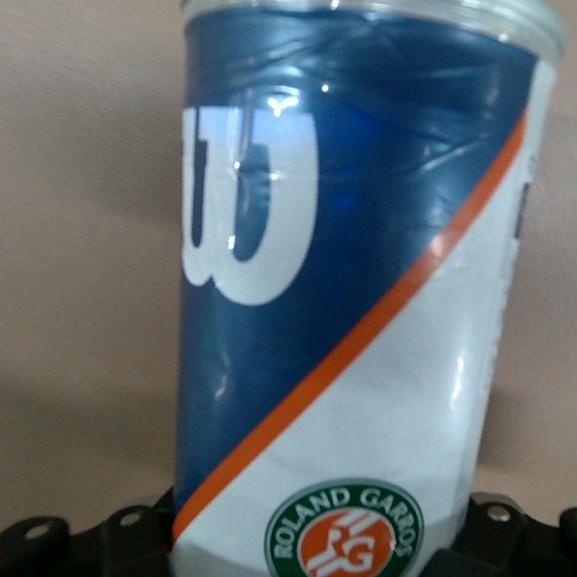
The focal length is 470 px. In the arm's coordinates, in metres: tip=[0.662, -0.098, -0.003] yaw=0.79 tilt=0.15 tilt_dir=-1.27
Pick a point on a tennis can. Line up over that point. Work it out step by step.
Tennis can: pixel (349, 299)
Where the gripper would land: (321, 455)
Error right in the picture ≈ 0.014 m
Error up in the picture ≈ 0.076 m
Picture right, in the arm's axes = (cos(yaw), sin(yaw)) = (cos(0.79), sin(0.79)) = (0.704, 0.710)
Picture up, in the arm's axes = (-sin(yaw), cos(yaw)) = (-0.710, 0.704)
Move = error right × picture right + error up × picture up = 0.014 × (0.704, 0.710) + 0.076 × (-0.710, 0.704) = (-0.044, 0.063) m
Target = tip + move = (0.662, -0.098) + (-0.044, 0.063) = (0.618, -0.035) m
Length of the move = √((-0.044)² + 0.063²) = 0.077 m
Lined up to begin with (within 0.02 m)? 0.077 ≥ 0.02, so no
